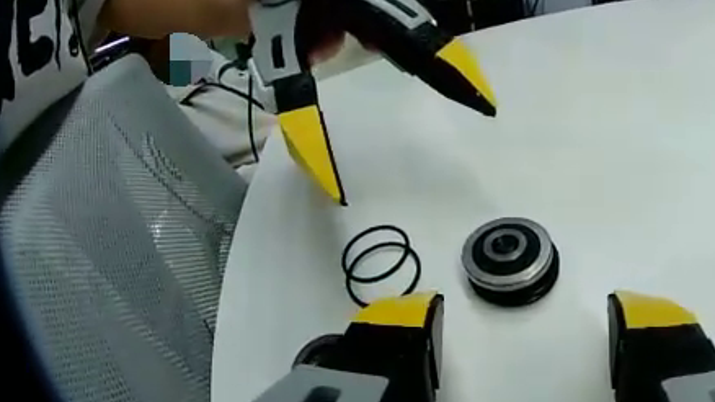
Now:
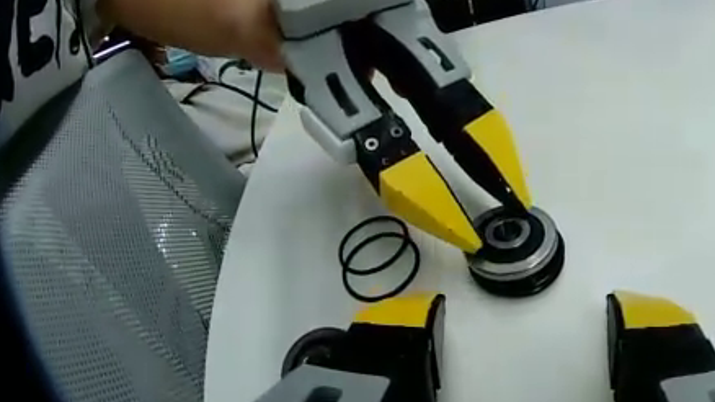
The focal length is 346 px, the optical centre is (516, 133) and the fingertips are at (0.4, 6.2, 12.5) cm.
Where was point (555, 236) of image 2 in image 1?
[551, 248]
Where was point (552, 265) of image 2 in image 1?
[547, 276]
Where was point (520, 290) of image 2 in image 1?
[517, 300]
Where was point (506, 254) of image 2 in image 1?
[504, 266]
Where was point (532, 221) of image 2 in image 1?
[529, 234]
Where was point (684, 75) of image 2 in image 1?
[680, 87]
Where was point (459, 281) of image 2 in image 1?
[459, 290]
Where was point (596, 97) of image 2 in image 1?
[592, 107]
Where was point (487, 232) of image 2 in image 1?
[485, 245]
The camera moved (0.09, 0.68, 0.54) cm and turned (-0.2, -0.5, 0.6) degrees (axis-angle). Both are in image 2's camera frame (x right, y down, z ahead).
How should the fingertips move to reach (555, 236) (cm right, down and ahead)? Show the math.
In image 1: (551, 248)
Lens distortion: too large to triangulate
Estimated depth: about 14.0 cm
Right of the camera: about 1.7 cm
Down from the camera: about 4.3 cm
From the fingertips = (right, down, depth) - fingertips = (1.7, 4.3, 14.0) - (0.4, 6.2, 12.5) = (1.3, -1.9, 1.5) cm
Between the fingers? no
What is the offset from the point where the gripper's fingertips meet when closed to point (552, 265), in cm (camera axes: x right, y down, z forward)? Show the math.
In image 1: (547, 276)
Lens distortion: small
Without the rotation = (547, 276) rotated by (0.2, 0.5, -0.6) degrees = (551, 274)
Parallax in y = 274 - 265 = 9 px, too small to triangulate
Estimated depth: about 13.5 cm
Right of the camera: about 1.5 cm
Down from the camera: about 5.4 cm
From the fingertips = (right, down, depth) - fingertips = (1.5, 5.4, 13.5) - (0.4, 6.2, 12.5) = (1.1, -0.8, 1.0) cm
Between the fingers? maybe
